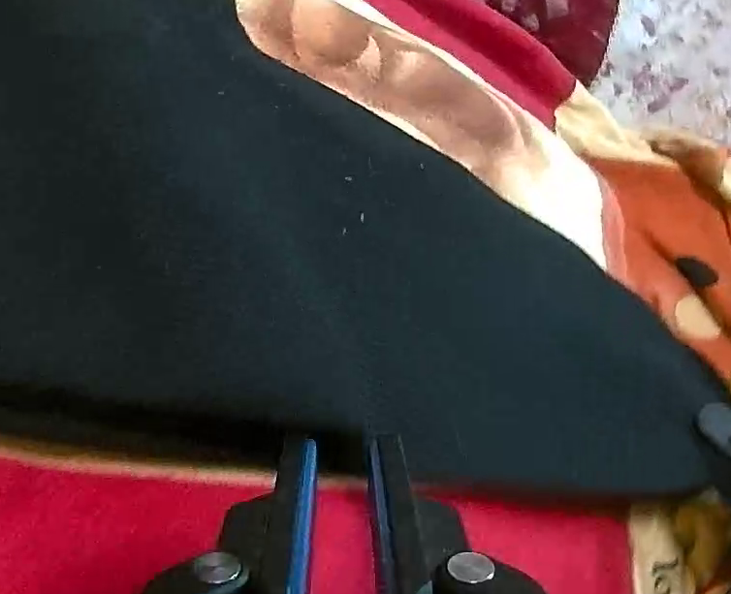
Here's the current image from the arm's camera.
How much distance separates the camera from point x=357, y=67? (Unit: mm) Roughly is fine. Number only.
229
Estimate depth: point x=79, y=579. (Unit: mm) Roughly is fine. Number only.
103
What depth does the camera see point x=347, y=142 at? (Unit: mm) Roughly is fine. Number only.
180
Tell me the distance from the camera to point x=537, y=413. (Unit: mm) Roughly is fine. Number only.
195
So how far is point x=347, y=142 from point x=599, y=561? (Unit: mm) Roughly is fine. Number only.
187
Any idea how far point x=79, y=579 is from point x=385, y=31? (Unit: mm) Roughly is fine. Number only.
235
I'd like the distance from the camera to point x=186, y=46. (Unit: mm) Roughly is fine. Number only.
146
At what distance from the camera does point x=385, y=31 appear? (Unit: mm) Roughly is fine. Number only.
244
